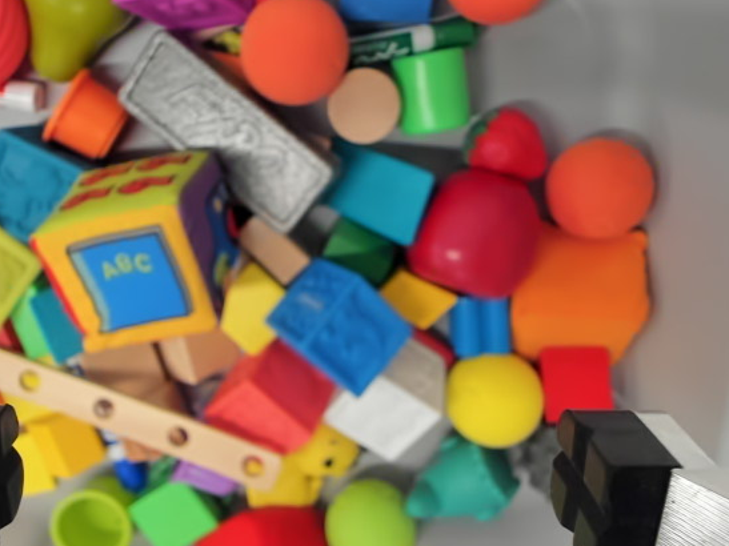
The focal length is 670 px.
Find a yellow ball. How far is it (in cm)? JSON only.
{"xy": [496, 398], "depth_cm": 42.4}
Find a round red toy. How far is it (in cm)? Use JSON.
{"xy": [475, 245], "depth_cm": 38.4}
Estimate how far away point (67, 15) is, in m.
0.373
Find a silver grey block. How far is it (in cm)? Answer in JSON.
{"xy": [172, 92], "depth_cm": 38.5}
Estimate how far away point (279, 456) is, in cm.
42.2
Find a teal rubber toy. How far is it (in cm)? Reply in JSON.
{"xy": [469, 480], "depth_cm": 44.3}
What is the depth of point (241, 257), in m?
0.419
